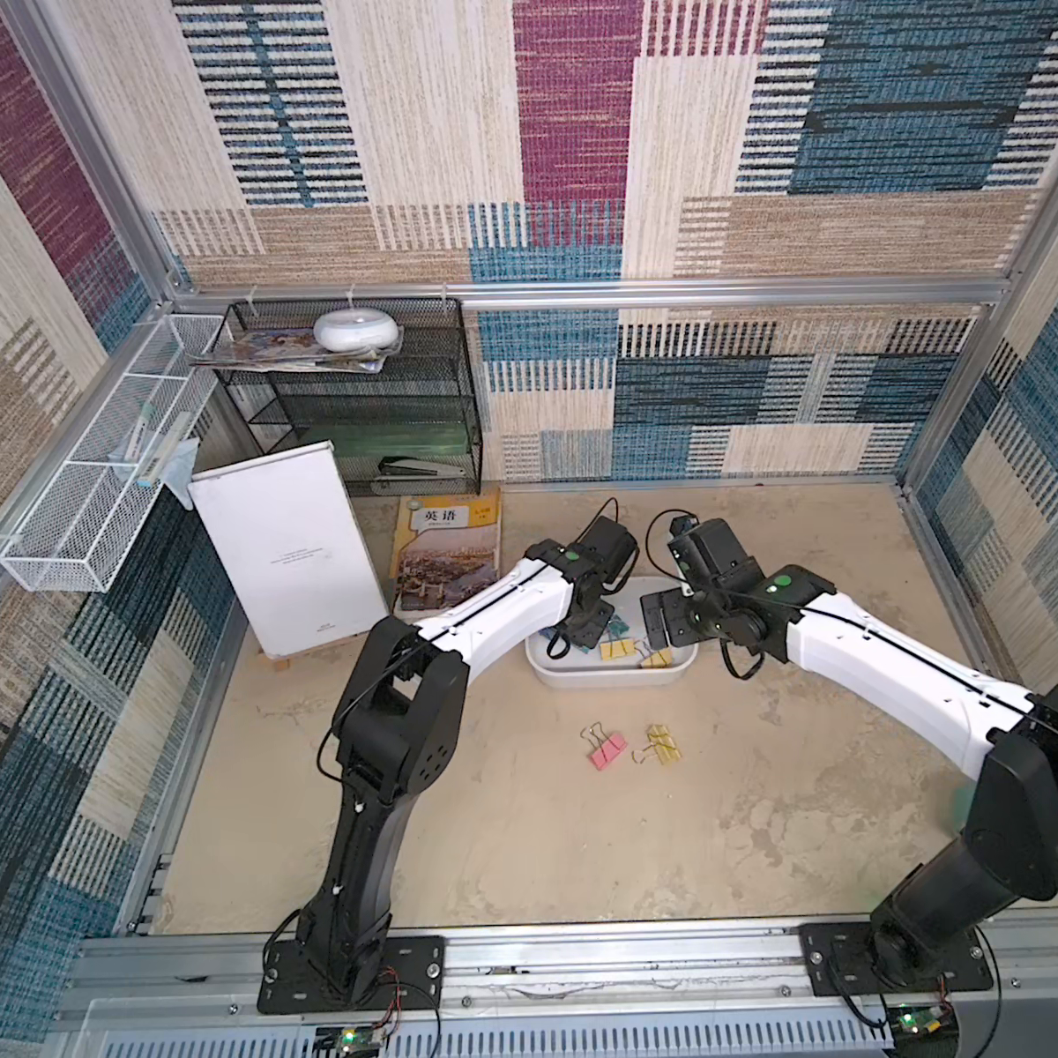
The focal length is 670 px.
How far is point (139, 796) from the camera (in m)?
0.883
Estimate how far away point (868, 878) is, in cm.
81.4
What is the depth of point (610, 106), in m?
0.785
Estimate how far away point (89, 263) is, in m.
0.808
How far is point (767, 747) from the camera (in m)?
0.919
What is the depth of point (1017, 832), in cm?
44.7
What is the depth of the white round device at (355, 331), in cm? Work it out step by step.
True span ≈ 11.1 cm
Endpoints: (313, 331), (397, 331)
Apparent span = 397 - 313 = 84 px
Depth = focal length * true span / apparent span = 670 * 11.1 / 84 = 88.5 cm
